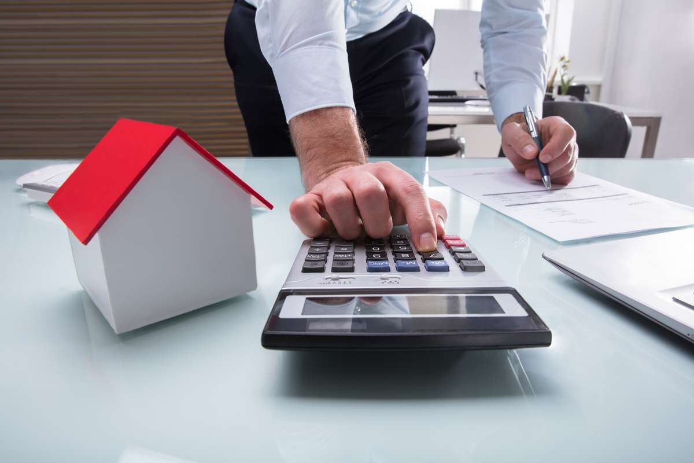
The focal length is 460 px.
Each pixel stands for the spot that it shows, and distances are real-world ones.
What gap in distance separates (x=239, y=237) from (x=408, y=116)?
0.68 meters

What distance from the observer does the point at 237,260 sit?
0.29 meters

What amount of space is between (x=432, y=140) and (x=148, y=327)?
2124 mm

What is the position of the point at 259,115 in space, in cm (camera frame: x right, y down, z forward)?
(-17, -23, 90)

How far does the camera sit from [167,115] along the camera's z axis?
6.63ft

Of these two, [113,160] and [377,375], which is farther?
[113,160]

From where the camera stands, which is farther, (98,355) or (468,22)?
(468,22)

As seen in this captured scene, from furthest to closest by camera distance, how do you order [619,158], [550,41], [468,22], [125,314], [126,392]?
[550,41]
[468,22]
[619,158]
[125,314]
[126,392]

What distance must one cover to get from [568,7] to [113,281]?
370cm

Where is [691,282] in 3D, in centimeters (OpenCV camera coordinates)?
(22, 3, 29)

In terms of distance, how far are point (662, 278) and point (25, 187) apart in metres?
0.65

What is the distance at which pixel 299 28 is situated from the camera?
1.80 feet

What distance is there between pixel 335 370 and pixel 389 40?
78 cm

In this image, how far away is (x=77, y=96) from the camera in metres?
1.96

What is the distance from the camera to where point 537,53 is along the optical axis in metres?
0.86

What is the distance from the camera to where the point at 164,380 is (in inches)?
8.6

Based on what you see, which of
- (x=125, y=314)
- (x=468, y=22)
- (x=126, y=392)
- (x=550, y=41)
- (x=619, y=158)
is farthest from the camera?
(x=550, y=41)

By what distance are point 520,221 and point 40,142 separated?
7.33ft

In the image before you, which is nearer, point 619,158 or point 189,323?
point 189,323

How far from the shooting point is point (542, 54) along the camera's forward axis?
2.84 feet

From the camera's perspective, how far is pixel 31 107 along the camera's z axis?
197cm

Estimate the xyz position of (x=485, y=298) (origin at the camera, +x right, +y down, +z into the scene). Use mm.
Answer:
(76, 37, 251)

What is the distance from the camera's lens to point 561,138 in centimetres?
62
